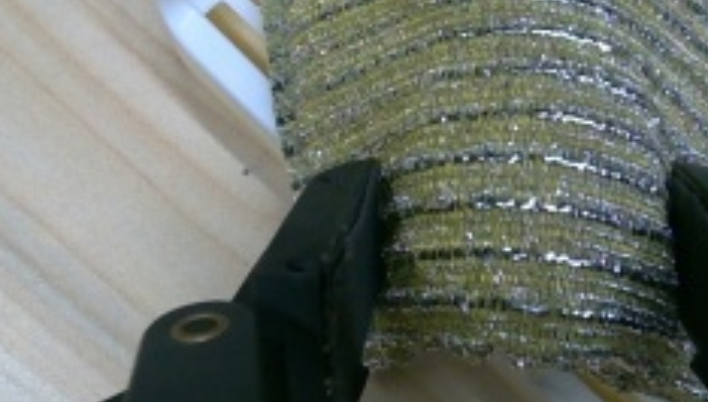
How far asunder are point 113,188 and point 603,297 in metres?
0.100

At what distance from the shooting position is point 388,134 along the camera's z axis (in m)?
0.095

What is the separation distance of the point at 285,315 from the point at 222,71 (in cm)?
7.6

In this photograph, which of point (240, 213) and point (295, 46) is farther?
point (240, 213)

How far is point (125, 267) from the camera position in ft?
0.453

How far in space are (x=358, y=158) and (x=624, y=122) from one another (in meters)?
0.038

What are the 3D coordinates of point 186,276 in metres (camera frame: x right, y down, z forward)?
(-0.032, 0.015, 0.138)

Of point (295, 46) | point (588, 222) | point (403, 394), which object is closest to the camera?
point (588, 222)

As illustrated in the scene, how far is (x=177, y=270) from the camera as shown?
0.138m

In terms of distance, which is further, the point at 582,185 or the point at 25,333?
the point at 25,333

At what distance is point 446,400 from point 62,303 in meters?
0.076

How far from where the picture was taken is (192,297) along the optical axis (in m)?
0.137

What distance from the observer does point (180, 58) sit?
14.8cm

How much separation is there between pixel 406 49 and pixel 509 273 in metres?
0.036

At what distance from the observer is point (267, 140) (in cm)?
14.5

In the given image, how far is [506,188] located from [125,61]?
0.096 metres

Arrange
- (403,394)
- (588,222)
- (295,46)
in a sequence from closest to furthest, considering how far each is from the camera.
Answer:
(588,222) < (295,46) < (403,394)

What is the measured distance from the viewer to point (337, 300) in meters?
0.074

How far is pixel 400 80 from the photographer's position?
0.314ft

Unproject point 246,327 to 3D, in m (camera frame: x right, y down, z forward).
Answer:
(-0.010, 0.012, 0.068)

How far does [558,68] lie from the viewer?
0.087 meters

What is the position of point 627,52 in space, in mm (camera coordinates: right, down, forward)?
(39, -21, 89)
